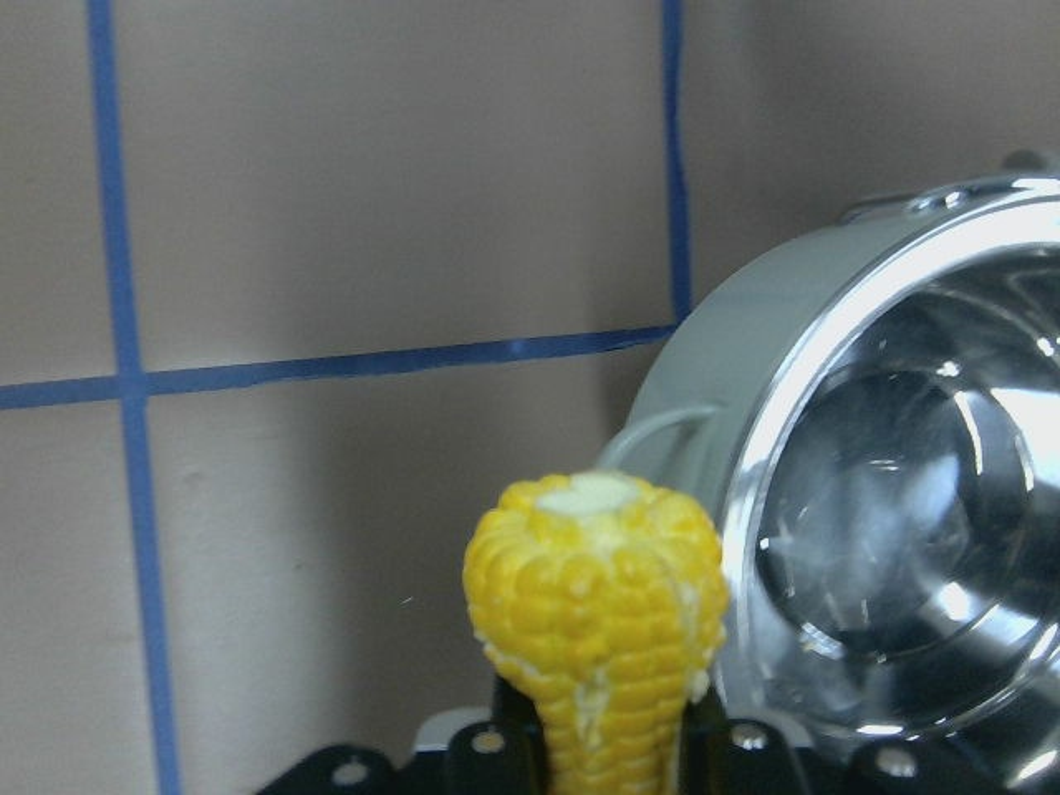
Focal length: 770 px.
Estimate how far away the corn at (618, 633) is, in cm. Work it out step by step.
True size ≈ 4.1 cm
Endpoints: (476, 633), (722, 633)
Size in pixels = 722 - 476 = 246 px
Depth = focal length × true size / size in pixels = 770 × 4.1 / 246 = 12.8 cm
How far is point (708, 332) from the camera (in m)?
0.287
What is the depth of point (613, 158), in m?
0.349
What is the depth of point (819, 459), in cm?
33.7
